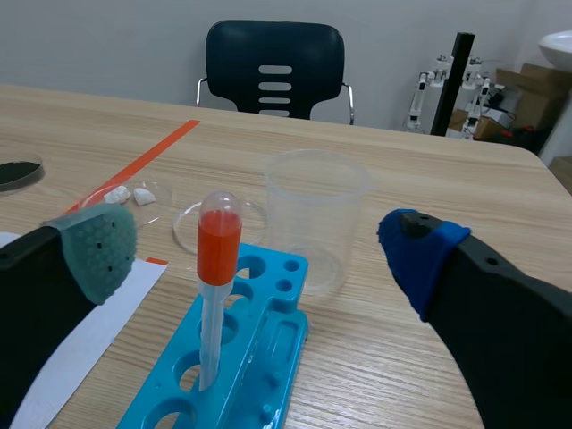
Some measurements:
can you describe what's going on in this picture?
a gripper with a teal pad on one side and a blue one on the other is over a light wooden table. between them is a clear dropper with a red top, by a blue rack with holes, and there's a clear plastic cup and some shallow clear dishes nearby. a dark chair sits behind the table against a plain wall.
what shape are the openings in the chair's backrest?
rounded horizontal slots
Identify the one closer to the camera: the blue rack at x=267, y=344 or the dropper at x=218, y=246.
the dropper
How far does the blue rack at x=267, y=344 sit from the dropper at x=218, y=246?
around 15.0 cm
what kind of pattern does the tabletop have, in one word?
woodgrain
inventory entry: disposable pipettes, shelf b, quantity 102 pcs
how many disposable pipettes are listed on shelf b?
there are 102 pcs listed.
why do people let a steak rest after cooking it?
so it keeps its juices
